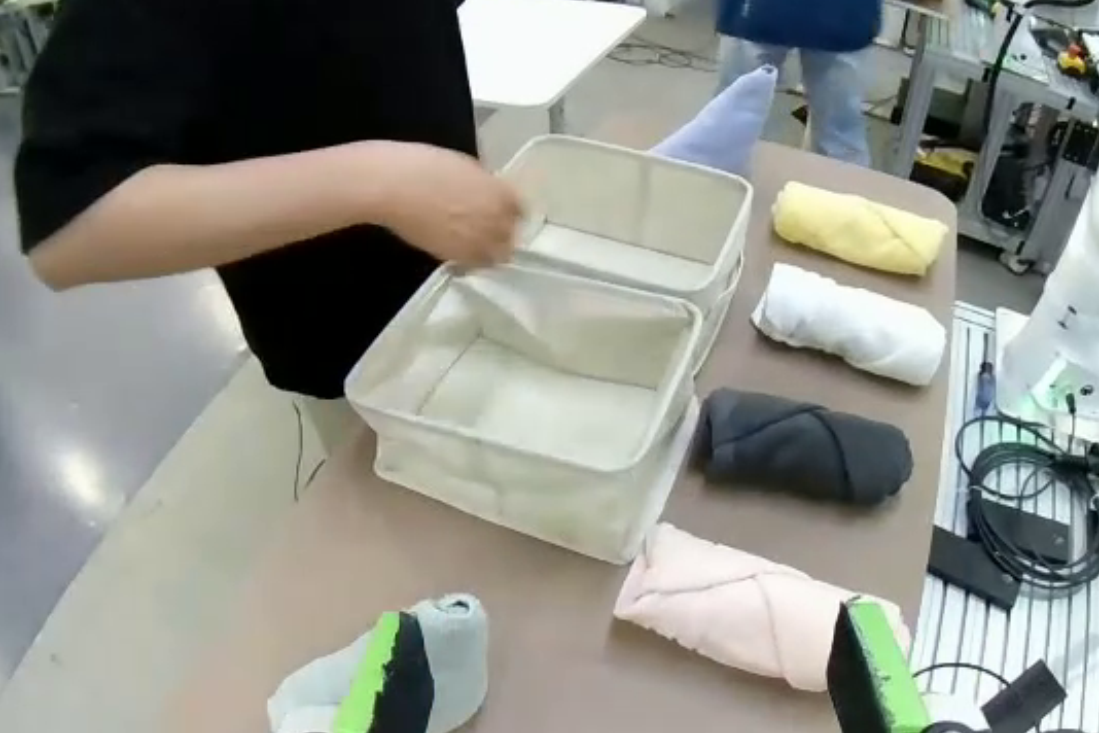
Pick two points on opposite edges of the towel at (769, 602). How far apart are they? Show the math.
Actual size: about 9.1 cm
Opposite edges: (746, 669), (783, 564)
Size in the image = sqrt((783 - 746)^2 + (669 - 564)^2) = 111 px
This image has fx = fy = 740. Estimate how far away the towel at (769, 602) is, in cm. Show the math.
Distance from the camera = focal length * actual size / size in the image = 740 * 9.1 / 111 = 60.7 cm
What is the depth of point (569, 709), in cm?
58.0
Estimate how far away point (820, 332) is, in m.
0.797
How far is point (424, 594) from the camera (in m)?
0.639
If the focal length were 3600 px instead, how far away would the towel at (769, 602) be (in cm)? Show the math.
Distance from the camera = focal length * actual size / size in the image = 3600 * 9.1 / 111 = 295.1 cm
